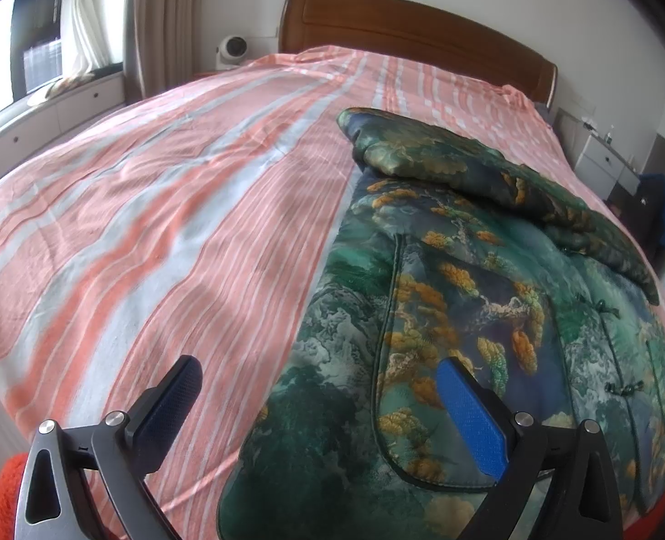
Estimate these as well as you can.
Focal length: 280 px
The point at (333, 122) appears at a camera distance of 420 millimeters.
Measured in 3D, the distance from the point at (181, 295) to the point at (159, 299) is 15 millimeters.
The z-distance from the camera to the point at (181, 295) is 153 millimeters.
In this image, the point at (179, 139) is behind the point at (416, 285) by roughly 162 millimeters.
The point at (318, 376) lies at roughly 106 millimeters from the camera.
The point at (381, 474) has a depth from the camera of 84 millimeters.
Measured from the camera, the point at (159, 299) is 147 millimeters away.
